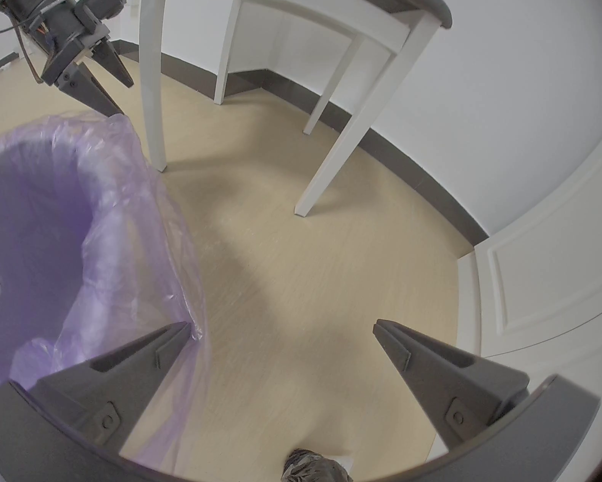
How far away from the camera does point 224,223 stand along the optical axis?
1.178ft

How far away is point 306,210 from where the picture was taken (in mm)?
426

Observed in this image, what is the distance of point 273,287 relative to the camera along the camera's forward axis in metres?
0.342

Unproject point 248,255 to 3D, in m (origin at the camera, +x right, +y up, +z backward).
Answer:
(-0.095, -0.027, -0.350)

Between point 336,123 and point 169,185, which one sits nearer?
point 169,185

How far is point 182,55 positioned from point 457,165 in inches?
43.03

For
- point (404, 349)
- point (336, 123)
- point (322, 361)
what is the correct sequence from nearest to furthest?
point (404, 349) → point (322, 361) → point (336, 123)

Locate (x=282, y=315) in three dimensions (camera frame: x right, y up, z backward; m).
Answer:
(-0.030, -0.127, -0.326)

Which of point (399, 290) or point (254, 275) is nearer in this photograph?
point (254, 275)

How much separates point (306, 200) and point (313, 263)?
129 mm

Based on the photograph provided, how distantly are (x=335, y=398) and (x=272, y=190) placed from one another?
438 mm

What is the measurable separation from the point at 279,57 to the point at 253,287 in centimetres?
84.7

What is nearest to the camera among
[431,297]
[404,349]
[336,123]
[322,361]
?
[404,349]

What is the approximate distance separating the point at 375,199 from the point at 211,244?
1.646 feet

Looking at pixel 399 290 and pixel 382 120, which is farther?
pixel 382 120

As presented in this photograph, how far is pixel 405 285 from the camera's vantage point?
479 mm

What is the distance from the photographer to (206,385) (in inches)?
8.96

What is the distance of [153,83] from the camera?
0.632ft

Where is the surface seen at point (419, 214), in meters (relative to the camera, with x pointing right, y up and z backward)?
(0.445, 0.092, -0.683)

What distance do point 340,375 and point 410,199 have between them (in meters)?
0.665

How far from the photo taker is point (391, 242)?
0.536 m

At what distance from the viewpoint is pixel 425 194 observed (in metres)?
0.752

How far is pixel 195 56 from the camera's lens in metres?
0.436
